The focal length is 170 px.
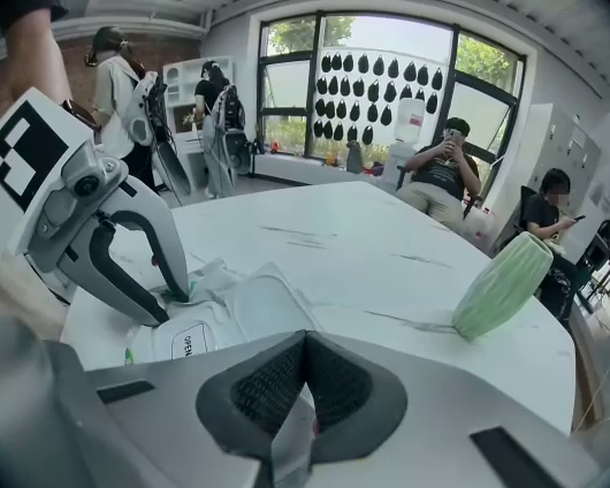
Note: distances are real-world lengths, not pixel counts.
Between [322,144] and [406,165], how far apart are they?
60.74 inches

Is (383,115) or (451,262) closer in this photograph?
(451,262)

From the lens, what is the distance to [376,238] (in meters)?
0.29

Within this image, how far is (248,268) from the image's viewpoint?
0.21 meters

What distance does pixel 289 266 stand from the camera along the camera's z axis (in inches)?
8.76

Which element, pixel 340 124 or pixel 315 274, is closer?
pixel 315 274

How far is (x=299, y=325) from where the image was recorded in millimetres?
158

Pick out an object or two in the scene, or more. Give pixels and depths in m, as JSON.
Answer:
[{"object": "lid", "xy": [268, 302], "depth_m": 0.172}]

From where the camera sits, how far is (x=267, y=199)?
368 millimetres

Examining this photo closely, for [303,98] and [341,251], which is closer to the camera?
[341,251]

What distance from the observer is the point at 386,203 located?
413mm

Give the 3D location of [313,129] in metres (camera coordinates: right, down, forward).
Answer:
(0.119, -1.685, 2.283)

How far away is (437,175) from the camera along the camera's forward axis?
106.9 cm

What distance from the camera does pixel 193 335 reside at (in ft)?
0.39

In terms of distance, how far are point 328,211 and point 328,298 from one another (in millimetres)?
207

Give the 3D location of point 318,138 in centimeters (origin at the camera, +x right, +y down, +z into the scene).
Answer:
(18.9, -156.3, 234.0)

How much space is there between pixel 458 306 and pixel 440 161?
4.760 ft
